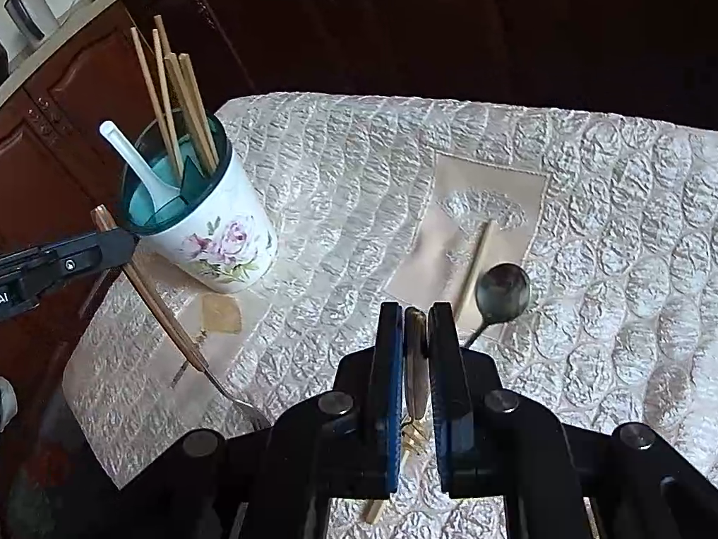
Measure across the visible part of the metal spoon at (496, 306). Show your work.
True size ≈ 3.3 cm
Opposite edges: (476, 303), (523, 312)
Size in pixels = √((523 − 476)² + (312 − 303)²) = 48 px
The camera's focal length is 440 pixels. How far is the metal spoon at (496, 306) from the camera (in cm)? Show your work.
Distance from the camera = focal length × true size ÷ size in pixels = 440 × 3.3 ÷ 48 = 30.2 cm
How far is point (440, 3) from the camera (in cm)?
77.4
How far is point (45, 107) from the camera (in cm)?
91.2
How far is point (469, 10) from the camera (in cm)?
76.2
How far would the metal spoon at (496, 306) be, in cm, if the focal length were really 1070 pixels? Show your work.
Distance from the camera = focal length × true size ÷ size in pixels = 1070 × 3.3 ÷ 48 = 73.6 cm
